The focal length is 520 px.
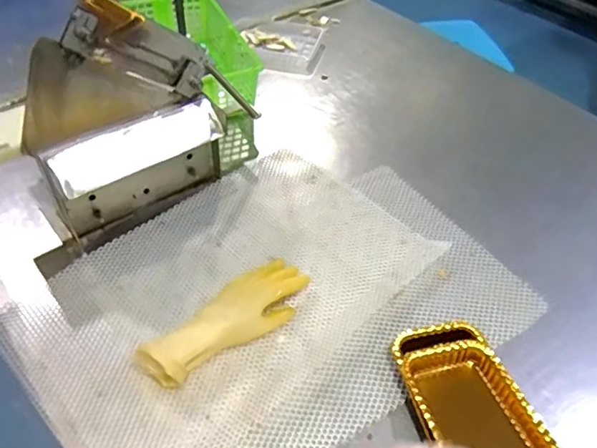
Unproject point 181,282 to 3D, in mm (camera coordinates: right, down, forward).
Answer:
(-162, 81, 716)

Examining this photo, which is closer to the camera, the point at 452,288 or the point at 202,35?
the point at 452,288

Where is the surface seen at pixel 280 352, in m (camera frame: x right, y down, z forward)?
(-0.023, 0.161, 0.649)

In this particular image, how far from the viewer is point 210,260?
0.74m

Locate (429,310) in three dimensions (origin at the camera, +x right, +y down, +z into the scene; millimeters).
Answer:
(178, 118, 704)

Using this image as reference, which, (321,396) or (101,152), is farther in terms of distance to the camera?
(101,152)

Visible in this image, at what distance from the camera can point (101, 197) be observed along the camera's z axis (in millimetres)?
738

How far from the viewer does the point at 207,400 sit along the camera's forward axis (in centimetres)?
60.2

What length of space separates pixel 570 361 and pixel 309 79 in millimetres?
710

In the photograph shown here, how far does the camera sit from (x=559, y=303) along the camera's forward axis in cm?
75.0

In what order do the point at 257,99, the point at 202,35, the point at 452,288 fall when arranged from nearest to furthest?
the point at 452,288 → the point at 257,99 → the point at 202,35

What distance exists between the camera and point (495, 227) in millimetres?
851

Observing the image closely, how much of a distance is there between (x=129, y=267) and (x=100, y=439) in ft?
0.77

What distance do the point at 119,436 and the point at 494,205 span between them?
663 millimetres

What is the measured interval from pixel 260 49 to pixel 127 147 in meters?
0.54

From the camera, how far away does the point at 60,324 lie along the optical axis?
0.66m

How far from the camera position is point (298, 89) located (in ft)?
3.42

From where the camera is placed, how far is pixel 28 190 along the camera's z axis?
33.16 inches

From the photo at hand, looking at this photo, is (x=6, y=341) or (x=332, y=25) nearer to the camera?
(x=6, y=341)

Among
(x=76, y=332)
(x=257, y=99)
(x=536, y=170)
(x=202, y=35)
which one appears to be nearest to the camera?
(x=76, y=332)

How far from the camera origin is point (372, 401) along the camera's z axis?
62.2 cm

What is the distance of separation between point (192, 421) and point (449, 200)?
55.3 cm

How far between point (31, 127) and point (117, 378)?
32.5 cm
